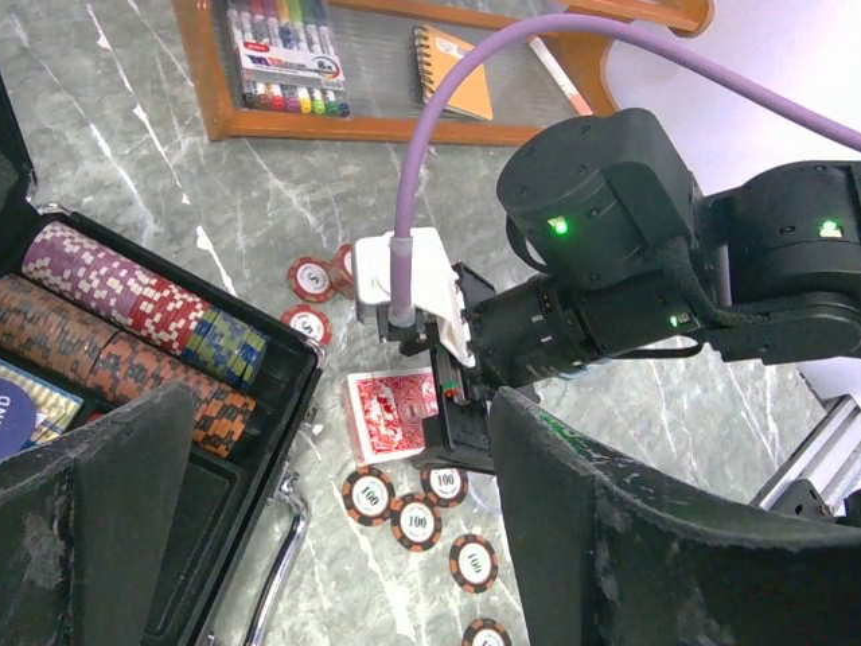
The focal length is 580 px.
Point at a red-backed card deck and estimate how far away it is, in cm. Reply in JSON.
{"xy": [390, 396], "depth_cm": 42.5}
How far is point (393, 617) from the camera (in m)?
0.380
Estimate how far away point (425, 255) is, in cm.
29.1
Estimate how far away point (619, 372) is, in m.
0.560
